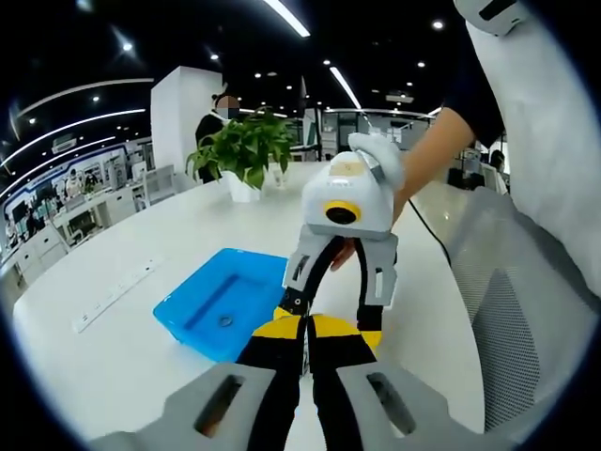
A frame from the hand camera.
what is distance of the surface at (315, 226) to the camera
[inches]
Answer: 6.8 in
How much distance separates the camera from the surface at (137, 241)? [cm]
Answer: 44.2 cm
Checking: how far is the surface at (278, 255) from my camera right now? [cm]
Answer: 38.0 cm
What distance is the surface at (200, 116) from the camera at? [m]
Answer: 2.620 m
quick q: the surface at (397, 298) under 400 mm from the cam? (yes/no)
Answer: Yes
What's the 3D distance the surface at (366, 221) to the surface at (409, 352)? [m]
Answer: 0.166 m
